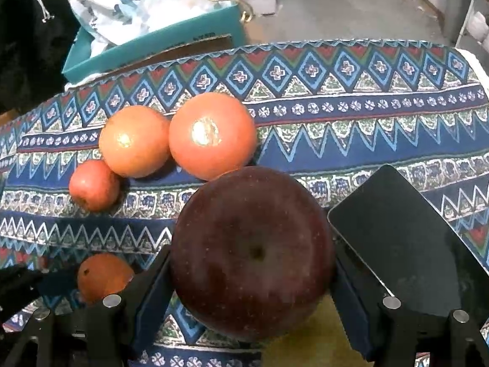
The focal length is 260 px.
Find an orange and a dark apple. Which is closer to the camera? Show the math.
Orange: pixel (212, 131), depth: about 17.4 cm
Dark apple: pixel (252, 260), depth: about 8.7 cm
Depths: 8.7 < 17.4
Closer to the camera: dark apple
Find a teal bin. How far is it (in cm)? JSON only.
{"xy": [223, 21], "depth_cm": 37.4}
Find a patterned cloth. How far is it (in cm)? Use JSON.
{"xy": [336, 110], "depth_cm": 22.4}
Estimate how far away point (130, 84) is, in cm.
25.5
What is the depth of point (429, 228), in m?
0.161
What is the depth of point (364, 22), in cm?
89.4
